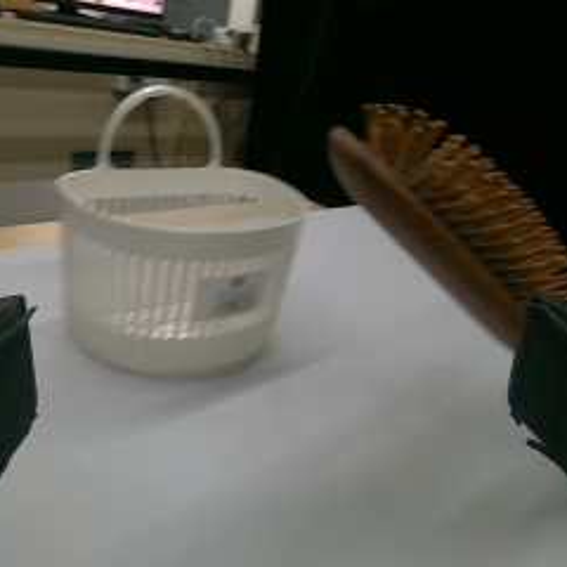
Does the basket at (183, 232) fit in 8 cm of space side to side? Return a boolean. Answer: false
